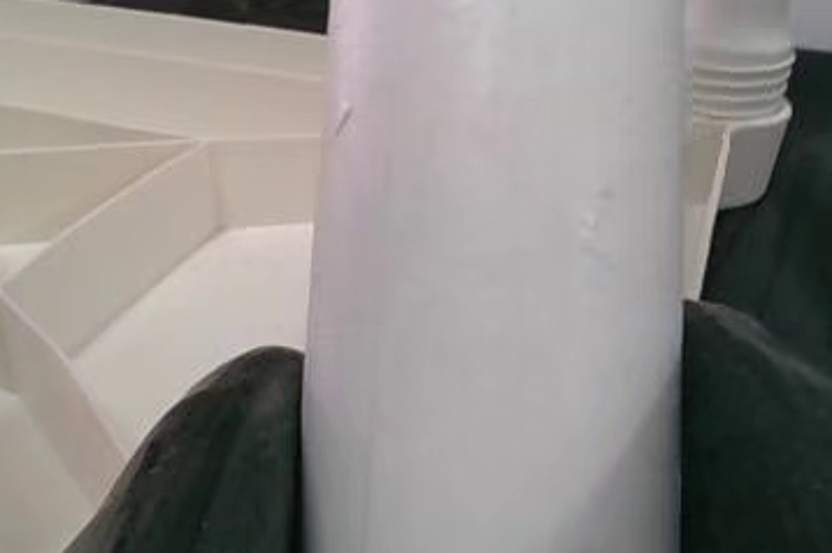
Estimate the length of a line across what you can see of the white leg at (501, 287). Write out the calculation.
Real size ≈ 3.2 cm
Endpoints: (316, 286), (680, 289)
Size in pixels = √((680 - 316)² + (289 - 286)²) = 364 px
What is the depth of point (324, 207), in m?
0.086
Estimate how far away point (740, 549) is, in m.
0.067
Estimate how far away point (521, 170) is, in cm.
7.5
